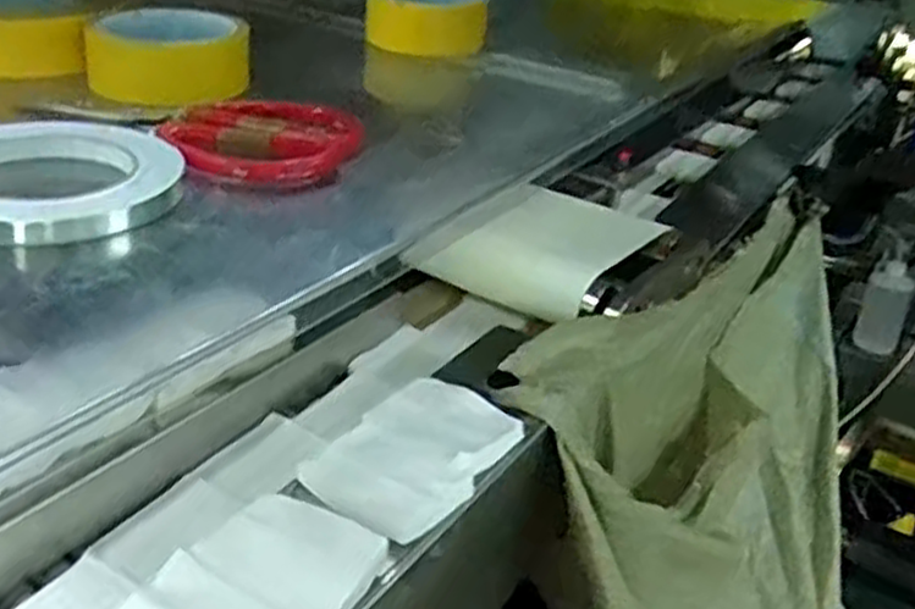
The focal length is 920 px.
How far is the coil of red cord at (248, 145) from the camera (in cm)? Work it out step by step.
Edges: (156, 133), (363, 144)
Physical size ≈ 10.5 cm
Size in the image = sqrt((363 - 156)^2 + (144 - 133)^2) = 207 px
Depth = focal length * physical size / size in the image = 920 * 10.5 / 207 = 46.7 cm
